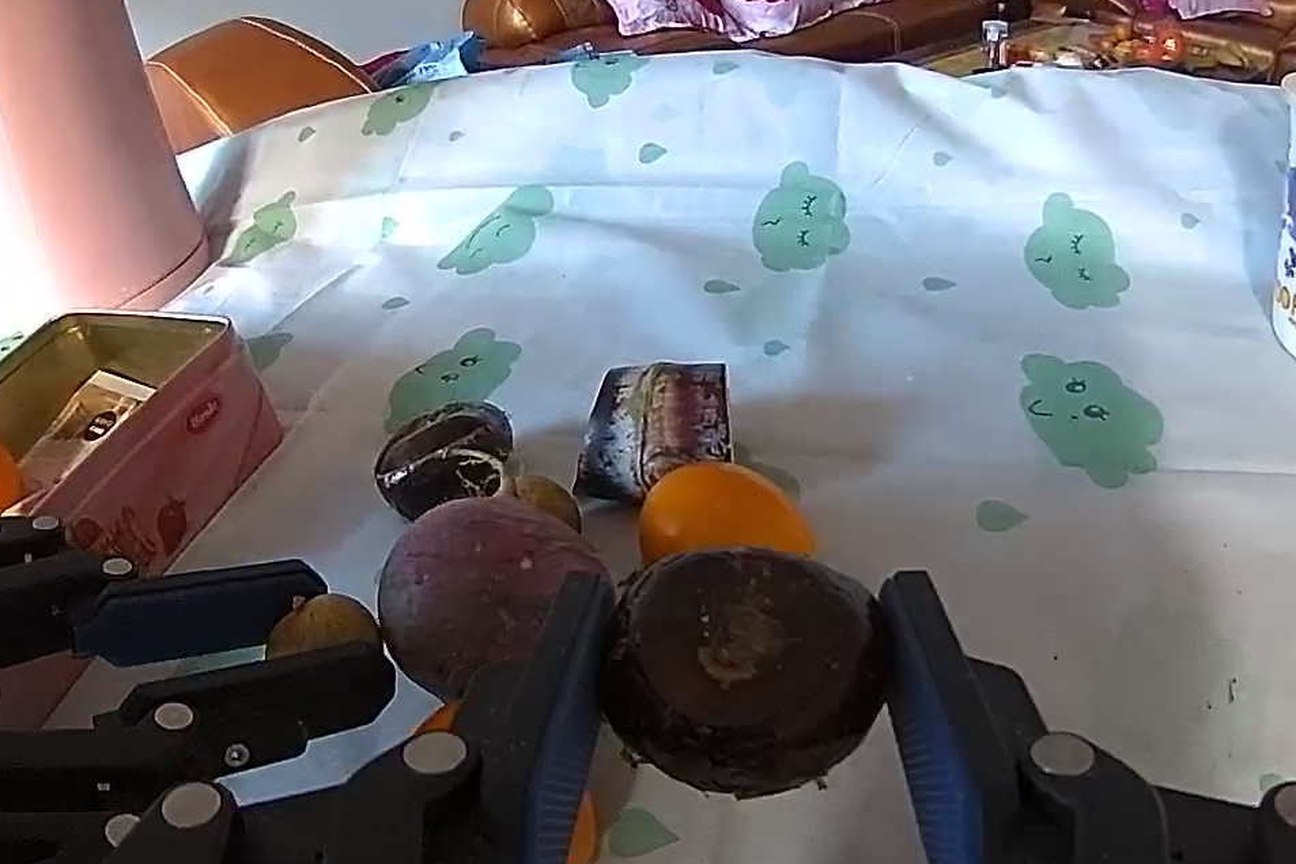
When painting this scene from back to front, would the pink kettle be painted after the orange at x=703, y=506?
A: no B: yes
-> A
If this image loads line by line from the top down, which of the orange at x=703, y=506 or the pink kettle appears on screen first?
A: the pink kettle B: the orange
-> A
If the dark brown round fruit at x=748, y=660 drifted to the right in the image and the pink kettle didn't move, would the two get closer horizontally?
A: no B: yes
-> A
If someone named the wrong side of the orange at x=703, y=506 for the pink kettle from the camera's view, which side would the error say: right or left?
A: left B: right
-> B
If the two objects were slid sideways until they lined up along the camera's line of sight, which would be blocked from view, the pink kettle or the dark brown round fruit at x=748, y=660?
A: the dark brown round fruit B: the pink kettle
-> B
